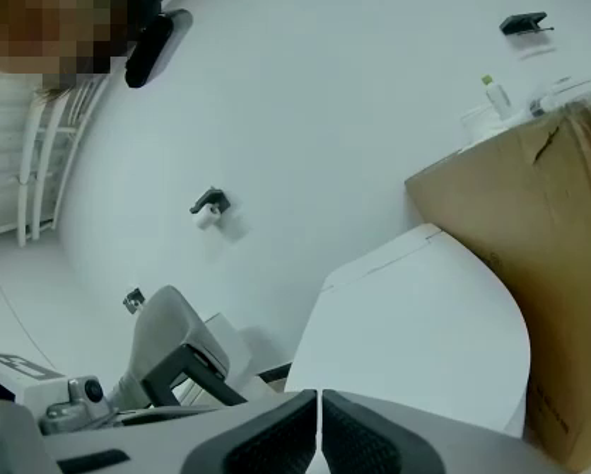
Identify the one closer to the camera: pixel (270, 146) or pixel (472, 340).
pixel (472, 340)

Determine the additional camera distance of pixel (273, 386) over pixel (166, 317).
24.5 in

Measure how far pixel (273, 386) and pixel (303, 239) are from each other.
38.5 in

